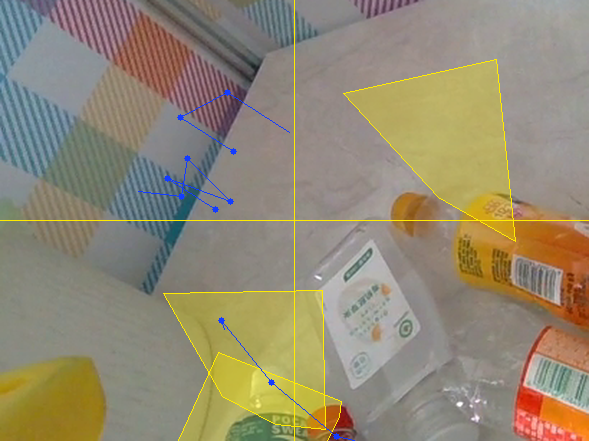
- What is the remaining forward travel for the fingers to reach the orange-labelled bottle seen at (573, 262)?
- 16.7 cm.
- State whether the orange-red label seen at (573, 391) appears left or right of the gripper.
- Right.
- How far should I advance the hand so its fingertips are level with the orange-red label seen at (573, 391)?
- 11.4 cm.
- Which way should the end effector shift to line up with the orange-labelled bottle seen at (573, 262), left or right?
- Right.
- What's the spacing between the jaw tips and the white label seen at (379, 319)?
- 27.5 cm.
